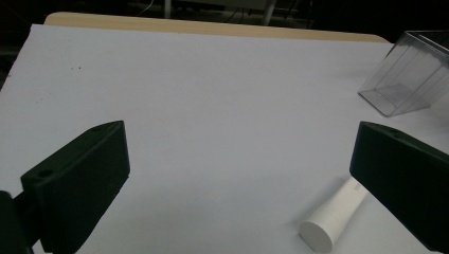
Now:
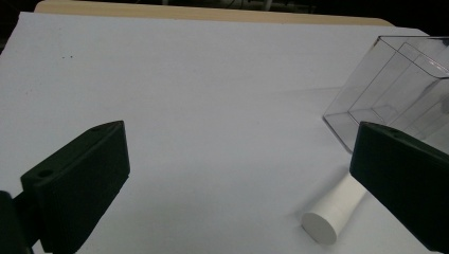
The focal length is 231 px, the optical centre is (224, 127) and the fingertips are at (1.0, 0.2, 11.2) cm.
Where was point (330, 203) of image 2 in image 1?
[326, 213]
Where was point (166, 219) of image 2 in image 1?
[168, 226]
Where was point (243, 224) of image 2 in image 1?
[242, 232]
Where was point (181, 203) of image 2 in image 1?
[182, 210]
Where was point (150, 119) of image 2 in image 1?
[153, 128]
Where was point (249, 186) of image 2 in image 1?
[248, 195]
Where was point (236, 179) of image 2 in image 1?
[236, 188]
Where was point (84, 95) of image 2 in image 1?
[90, 105]
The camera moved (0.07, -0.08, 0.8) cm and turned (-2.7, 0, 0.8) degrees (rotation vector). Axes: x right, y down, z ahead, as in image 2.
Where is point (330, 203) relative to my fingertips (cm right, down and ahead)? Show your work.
In image 1: (326, 213)
Lens distortion: small
With the camera's turn undone = (326, 213) rotated by (2.7, 0, -0.8) degrees = (325, 199)
Disparity in x = 325 - 330 = -5 px, too small to triangulate
Depth by eye ≈ 17.2 cm
Right of the camera = (x - centre x) * depth / focal length = (330 - 224) * 17.2 / 231 = 7.9 cm
Down from the camera = (y - centre y) * depth / focal length = (203 - 127) * 17.2 / 231 = 5.7 cm
Offset = (right, down, depth) - fingertips = (7.9, 5.7, 17.2) - (1.0, 0.2, 11.2) = (6.9, 5.5, 6.0) cm
Between the fingers? no
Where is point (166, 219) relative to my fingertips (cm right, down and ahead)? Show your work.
In image 1: (168, 226)
Lens distortion: small
With the camera's turn undone = (168, 226) rotated by (2.7, 0, -0.8) degrees = (170, 214)
Disparity in y = 214 - 219 = -5 px, too small to triangulate
Depth by eye ≈ 16.6 cm
Right of the camera = (x - centre x) * depth / focal length = (166 - 224) * 16.6 / 231 = -4.2 cm
Down from the camera = (y - centre y) * depth / focal length = (219 - 127) * 16.6 / 231 = 6.6 cm
Offset = (right, down, depth) - fingertips = (-4.2, 6.6, 16.6) - (1.0, 0.2, 11.2) = (-5.2, 6.4, 5.4) cm
Between the fingers? no
